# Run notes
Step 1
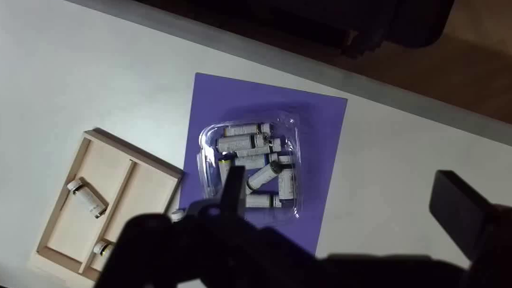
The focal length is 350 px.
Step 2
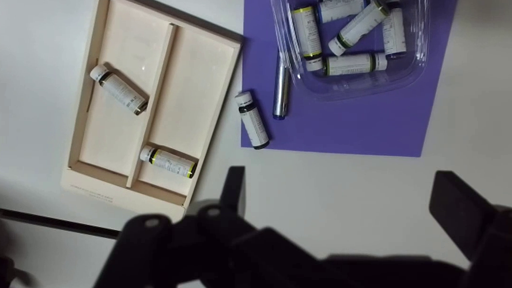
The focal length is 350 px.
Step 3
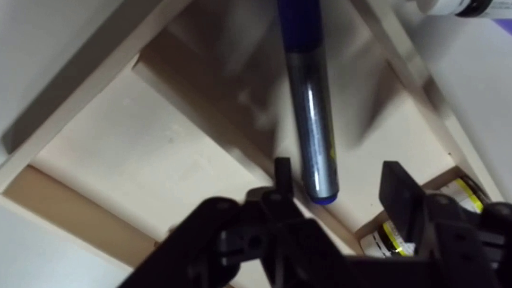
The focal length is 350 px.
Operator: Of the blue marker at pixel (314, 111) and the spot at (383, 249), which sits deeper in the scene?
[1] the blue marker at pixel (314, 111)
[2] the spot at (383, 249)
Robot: 2
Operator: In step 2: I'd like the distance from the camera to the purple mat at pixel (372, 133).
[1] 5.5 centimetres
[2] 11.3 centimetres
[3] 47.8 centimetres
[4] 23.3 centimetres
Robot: 3
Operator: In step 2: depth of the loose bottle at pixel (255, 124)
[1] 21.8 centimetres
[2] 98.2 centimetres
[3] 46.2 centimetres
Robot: 3
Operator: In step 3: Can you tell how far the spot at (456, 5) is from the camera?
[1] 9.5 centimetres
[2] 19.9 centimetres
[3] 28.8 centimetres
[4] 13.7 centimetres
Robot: 4
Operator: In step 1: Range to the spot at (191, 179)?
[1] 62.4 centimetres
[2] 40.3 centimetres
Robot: 1
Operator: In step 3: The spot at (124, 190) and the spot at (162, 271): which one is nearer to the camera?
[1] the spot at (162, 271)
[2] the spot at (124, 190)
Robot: 1
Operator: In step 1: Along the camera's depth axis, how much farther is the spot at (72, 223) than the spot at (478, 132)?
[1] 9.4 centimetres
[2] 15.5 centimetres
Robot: 1
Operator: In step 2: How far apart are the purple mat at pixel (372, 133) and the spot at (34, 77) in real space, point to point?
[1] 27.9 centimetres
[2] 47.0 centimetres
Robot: 2
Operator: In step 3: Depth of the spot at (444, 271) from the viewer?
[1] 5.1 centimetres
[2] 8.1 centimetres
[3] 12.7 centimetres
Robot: 2
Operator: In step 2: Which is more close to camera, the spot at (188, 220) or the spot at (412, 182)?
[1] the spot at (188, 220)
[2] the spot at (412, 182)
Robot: 1
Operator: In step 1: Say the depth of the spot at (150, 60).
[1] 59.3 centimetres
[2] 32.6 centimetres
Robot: 1
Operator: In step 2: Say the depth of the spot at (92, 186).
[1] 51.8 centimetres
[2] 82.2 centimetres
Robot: 1
